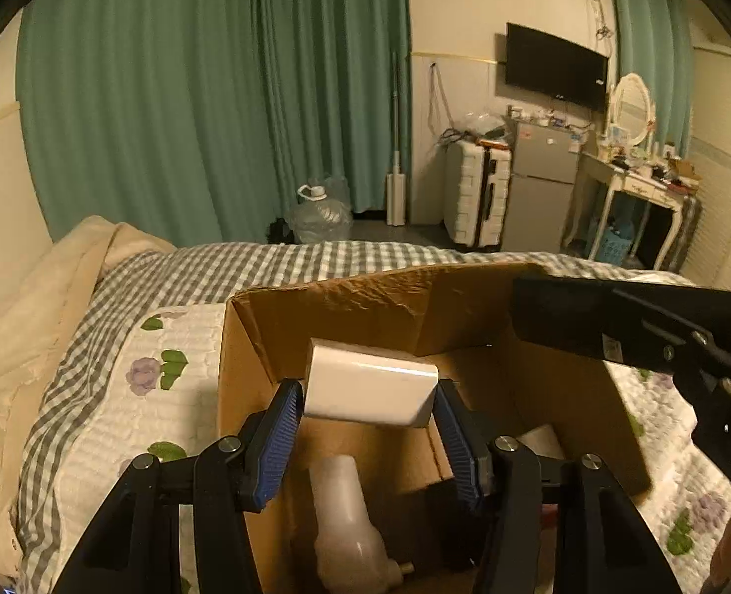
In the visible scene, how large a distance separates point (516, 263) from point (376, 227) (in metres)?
1.89

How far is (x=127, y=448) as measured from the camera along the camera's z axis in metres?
0.17

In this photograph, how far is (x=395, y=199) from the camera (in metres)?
1.97

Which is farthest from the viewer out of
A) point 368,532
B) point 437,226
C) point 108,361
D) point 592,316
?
point 437,226

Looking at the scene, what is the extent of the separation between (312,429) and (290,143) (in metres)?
2.02

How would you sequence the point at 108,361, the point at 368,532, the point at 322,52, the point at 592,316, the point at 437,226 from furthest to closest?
the point at 437,226, the point at 322,52, the point at 108,361, the point at 368,532, the point at 592,316

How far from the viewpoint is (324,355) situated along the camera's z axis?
0.10m

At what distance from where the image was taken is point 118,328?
10.94 inches

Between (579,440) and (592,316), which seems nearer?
(592,316)

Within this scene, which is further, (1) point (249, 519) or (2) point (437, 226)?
(2) point (437, 226)

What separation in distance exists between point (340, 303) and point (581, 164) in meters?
2.09

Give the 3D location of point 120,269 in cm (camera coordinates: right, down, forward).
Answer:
(-42.4, -5.2, 40.2)

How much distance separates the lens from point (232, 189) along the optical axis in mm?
1421

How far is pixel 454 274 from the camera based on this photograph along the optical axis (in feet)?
0.64

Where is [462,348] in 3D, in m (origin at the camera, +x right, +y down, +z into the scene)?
(0.090, 0.047, 0.269)

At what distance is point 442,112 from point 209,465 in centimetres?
196.7

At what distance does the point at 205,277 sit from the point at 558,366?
15.40 inches

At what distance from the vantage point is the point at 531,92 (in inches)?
52.76

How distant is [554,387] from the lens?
18.9 centimetres

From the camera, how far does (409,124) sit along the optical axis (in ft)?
5.46

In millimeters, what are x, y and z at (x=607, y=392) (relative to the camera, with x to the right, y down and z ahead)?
(150, 57, 138)

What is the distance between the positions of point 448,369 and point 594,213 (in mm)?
2028

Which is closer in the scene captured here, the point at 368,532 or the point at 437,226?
the point at 368,532
